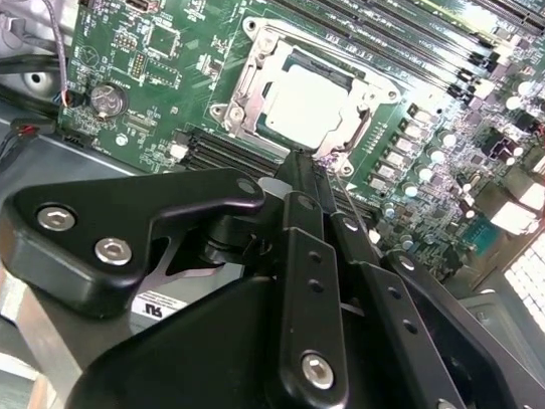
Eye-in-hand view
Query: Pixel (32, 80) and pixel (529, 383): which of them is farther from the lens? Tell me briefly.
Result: Of pixel (32, 80) and pixel (529, 383), the more remote from the camera is pixel (32, 80).
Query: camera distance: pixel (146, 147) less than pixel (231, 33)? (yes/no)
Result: No.
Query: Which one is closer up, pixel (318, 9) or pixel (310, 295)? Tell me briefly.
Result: Of pixel (318, 9) and pixel (310, 295), the shallower in depth is pixel (310, 295).
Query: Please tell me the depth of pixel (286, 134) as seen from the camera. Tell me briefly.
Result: Seen from the camera, pixel (286, 134) lies at a depth of 250 millimeters.
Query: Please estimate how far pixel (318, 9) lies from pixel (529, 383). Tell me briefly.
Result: The distance from pixel (318, 9) to pixel (529, 383) is 201 millimeters.
